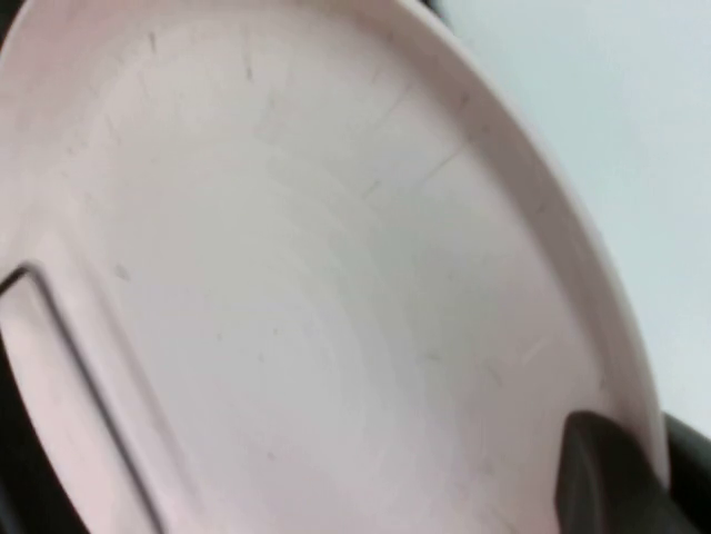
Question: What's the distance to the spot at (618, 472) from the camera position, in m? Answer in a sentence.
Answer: The estimated depth of the spot at (618, 472) from the camera is 0.09 metres.

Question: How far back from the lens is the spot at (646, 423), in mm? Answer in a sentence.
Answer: In camera coordinates, the spot at (646, 423) has a depth of 108 millimetres.

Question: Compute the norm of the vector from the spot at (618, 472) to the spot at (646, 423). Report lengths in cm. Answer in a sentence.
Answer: A straight line from the spot at (618, 472) to the spot at (646, 423) would be 2 centimetres long.

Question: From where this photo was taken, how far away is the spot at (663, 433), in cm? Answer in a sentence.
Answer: The z-distance from the camera to the spot at (663, 433) is 10 centimetres.

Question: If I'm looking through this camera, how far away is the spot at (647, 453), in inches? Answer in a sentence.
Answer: The camera is separated from the spot at (647, 453) by 4 inches.

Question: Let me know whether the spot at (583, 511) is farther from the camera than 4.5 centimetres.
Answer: yes

